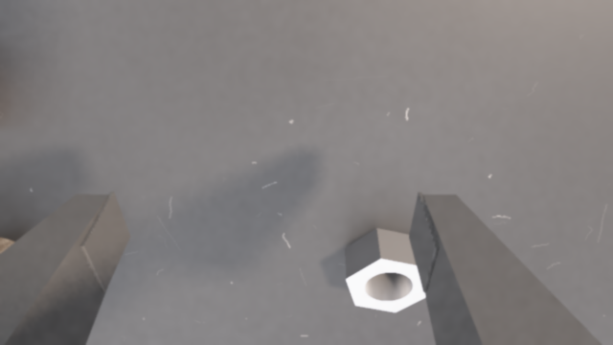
The spot at (311, 215) appears at a camera distance of 18 cm.
The camera sees the nut @ (380, 259) at a depth of 17 cm.
The spot at (347, 209) sits deeper in the scene than the spot at (234, 106), by 3 cm.
The Euclidean distance from the nut @ (380, 259) to the spot at (375, 141) measures 5 cm.
Ranking the spot at (99, 180) and the spot at (110, 301) by depth, the farther comes out as the spot at (110, 301).
The spot at (375, 141) sits 15 cm from the camera.
